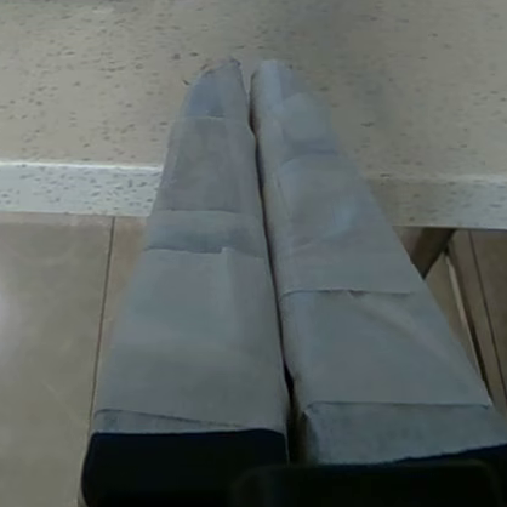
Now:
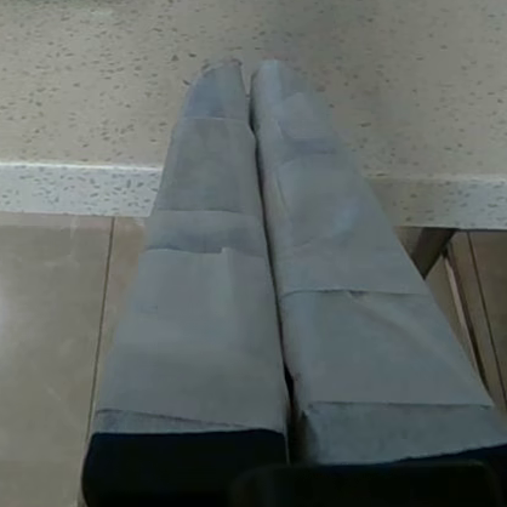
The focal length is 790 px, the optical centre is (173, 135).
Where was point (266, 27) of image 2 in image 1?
[268, 25]
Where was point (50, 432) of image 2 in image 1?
[50, 429]
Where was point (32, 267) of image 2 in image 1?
[32, 264]
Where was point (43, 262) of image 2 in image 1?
[43, 259]
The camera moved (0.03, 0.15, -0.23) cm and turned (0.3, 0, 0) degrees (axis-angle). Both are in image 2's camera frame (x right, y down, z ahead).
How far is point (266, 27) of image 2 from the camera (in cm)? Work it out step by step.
Match in image 1: (268, 25)
Lens distortion: small
Corrected for the turn = (268, 25) rotated by (-0.3, 0, 0) degrees = (268, 29)
Disparity in x = 268 - 266 = 2 px, too small to triangulate
Estimated depth: about 41.9 cm
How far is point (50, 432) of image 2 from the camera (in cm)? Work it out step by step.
Match in image 1: (50, 429)
Lens distortion: small
Corrected for the turn = (50, 429) rotated by (-0.3, 0, 0) degrees = (50, 434)
Disparity in y = 434 - 432 = 2 px, too small to triangulate
Estimated depth: about 111.9 cm
